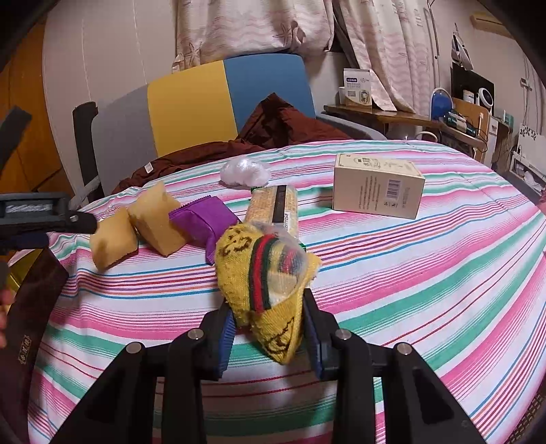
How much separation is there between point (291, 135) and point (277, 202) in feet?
1.800

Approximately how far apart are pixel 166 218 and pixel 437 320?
0.228 meters

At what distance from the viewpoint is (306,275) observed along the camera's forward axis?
0.102 meters

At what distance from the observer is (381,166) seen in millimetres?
179

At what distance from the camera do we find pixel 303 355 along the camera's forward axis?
10.2cm

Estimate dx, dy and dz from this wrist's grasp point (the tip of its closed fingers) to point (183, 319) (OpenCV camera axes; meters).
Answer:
(-0.060, 0.020, 0.000)

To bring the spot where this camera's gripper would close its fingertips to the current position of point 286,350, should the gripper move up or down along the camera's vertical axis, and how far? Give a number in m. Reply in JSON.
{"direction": "down", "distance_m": 0.019}

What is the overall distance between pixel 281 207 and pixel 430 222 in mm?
162

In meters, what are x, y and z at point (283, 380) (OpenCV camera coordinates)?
(0.008, 0.075, 0.091)

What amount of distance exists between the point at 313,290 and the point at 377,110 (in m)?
1.072

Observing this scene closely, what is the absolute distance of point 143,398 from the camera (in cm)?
4.4

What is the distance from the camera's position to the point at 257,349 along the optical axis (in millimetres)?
108

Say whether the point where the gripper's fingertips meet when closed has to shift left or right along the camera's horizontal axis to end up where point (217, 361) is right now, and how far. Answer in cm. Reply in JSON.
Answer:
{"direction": "left", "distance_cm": 1.9}

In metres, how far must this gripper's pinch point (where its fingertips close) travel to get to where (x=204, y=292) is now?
0.052

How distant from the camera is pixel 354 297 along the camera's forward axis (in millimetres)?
128

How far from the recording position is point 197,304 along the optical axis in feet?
0.457

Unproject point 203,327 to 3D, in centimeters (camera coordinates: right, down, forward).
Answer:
(-2.7, 3.8, 8.0)

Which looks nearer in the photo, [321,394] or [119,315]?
[321,394]

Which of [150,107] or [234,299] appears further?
[150,107]

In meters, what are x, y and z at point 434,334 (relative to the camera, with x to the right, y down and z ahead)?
(0.104, 0.060, 0.090)

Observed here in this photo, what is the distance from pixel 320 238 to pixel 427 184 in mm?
211

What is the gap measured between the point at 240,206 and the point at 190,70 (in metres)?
0.888

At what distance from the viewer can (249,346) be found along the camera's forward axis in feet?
0.363

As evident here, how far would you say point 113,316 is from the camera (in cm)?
13.0

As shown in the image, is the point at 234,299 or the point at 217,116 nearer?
the point at 234,299

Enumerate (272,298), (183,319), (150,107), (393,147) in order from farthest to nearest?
(150,107), (393,147), (183,319), (272,298)

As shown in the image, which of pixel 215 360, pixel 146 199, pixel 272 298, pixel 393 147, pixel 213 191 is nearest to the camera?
pixel 215 360
